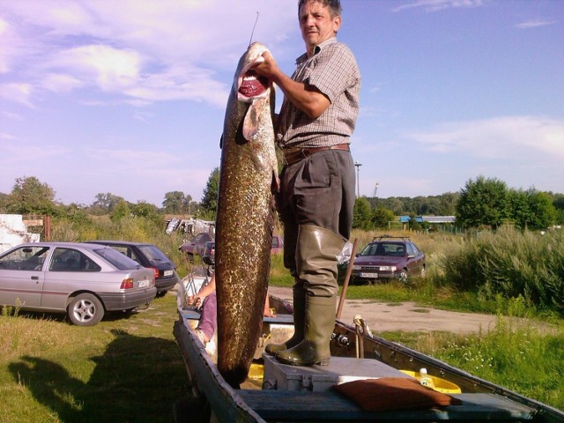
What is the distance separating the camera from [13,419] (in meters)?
6.22

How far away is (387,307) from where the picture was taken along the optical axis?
16641mm

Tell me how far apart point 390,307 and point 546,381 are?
32.1 feet

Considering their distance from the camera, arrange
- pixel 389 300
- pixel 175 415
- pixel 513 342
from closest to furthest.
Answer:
pixel 175 415, pixel 513 342, pixel 389 300

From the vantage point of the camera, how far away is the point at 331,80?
3336 mm

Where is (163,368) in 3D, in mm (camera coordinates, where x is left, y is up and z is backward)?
(1793, -2380, -8680)

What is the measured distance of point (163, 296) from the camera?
57.6 feet

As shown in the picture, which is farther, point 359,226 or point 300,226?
point 359,226

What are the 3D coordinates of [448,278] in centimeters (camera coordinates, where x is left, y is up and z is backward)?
(-548, -218, -1881)

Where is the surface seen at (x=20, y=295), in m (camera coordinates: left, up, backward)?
(5.74, -1.85, -12.59)

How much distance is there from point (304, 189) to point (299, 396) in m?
1.17

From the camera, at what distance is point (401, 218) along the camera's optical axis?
69938 millimetres

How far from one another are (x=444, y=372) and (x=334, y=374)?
1.03 m

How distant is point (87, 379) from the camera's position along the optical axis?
796cm

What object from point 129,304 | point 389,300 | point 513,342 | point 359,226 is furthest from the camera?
point 359,226

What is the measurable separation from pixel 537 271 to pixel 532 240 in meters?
1.48

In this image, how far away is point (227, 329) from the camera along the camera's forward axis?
326 cm

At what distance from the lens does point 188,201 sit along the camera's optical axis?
6300cm

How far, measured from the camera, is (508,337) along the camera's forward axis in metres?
8.43

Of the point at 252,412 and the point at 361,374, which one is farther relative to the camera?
the point at 361,374

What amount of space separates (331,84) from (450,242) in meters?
18.2

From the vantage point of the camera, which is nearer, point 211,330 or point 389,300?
point 211,330

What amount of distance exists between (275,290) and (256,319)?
17.0m
